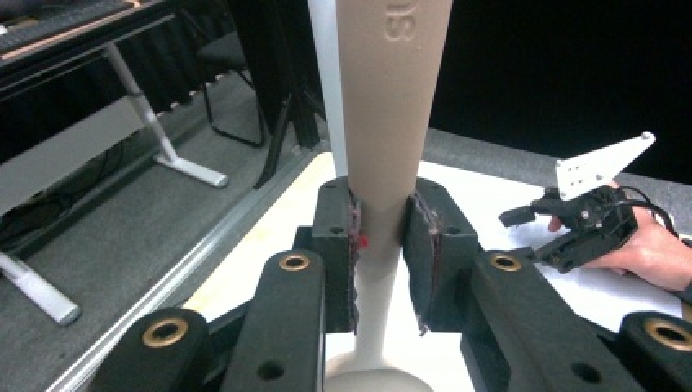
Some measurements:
Input: Check if the spot at pixel (x=137, y=93) is closer to camera than the spot at pixel (x=614, y=222).
(A) No
(B) Yes
Output: A
Input: Find the distance between the spot at pixel (x=2, y=170) and the camera.
(A) 2.03 m
(B) 3.46 m
(C) 1.20 m
Output: C
Input: What's the distance from my viewpoint to the spot at pixel (x=131, y=177)?
(A) 1.71 m
(B) 0.88 m
Output: A
Input: Estimate the camera's range to the spot at pixel (x=180, y=294).
(A) 5.72 m
(B) 2.00 m
(C) 3.38 m
(D) 1.18 m
Output: D
Input: Depth estimate for the spot at pixel (x=557, y=74), please.
(A) 0.29 m
(B) 2.23 m
(C) 1.13 m
(D) 0.57 m
Output: C
Input: The spot at pixel (x=193, y=162) is how far from the camera?
(A) 0.80 m
(B) 1.73 m
(C) 0.17 m
(D) 0.37 m
Output: B
